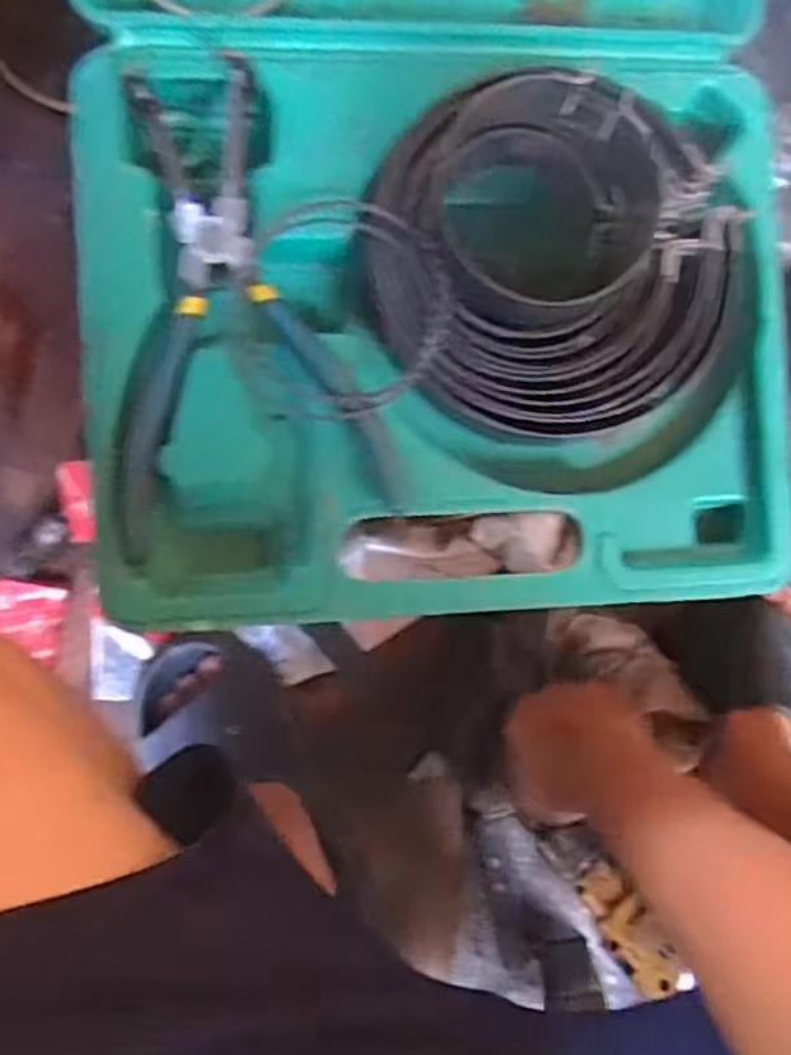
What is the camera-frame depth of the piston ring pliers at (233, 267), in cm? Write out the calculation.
Edge pixels: (236, 55), (132, 561)
True size across the view ~ 18.8 cm
Apparent size = sqrt((236 - 132)**2 + (561 - 55)**2) = 517 px
Focal length ~ 830 px
Distance from the camera = focal length * true size / apparent size = 830 * 18.8 / 517 = 30.2 cm
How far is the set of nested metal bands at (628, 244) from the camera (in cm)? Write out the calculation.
Edge pixels: (360, 254), (742, 254)
True size across the view ~ 14.4 cm
Apparent size = 742 - 360 = 382 px
Distance from the camera = focal length * true size / apparent size = 830 * 14.4 / 382 = 31.3 cm
